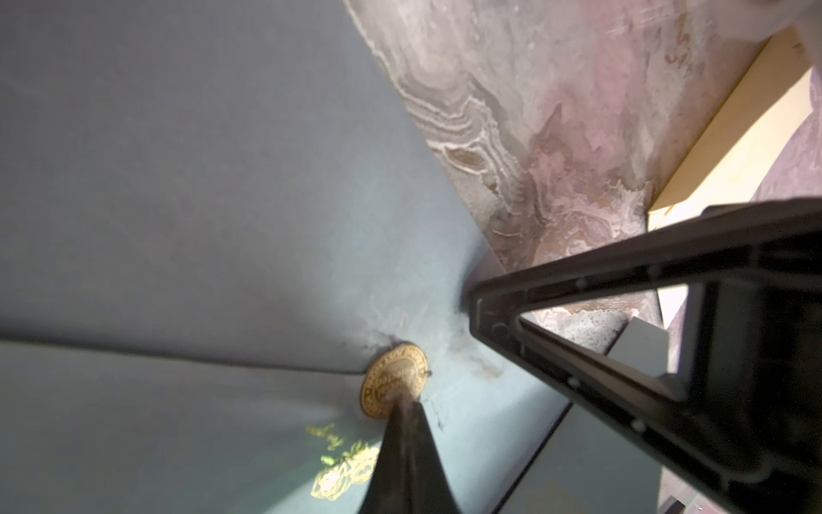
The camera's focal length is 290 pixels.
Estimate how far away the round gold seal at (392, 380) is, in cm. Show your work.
Real size: about 2.5 cm
Edge pixels: (359, 401), (427, 359)
Size in the image = sqrt((427 - 359)^2 + (401 - 359)^2) = 80 px
Distance from the camera = focal length * real size / size in the image = 290 * 2.5 / 80 = 9.1 cm
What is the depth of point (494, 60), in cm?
8.1
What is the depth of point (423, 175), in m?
0.079
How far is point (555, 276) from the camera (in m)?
0.078
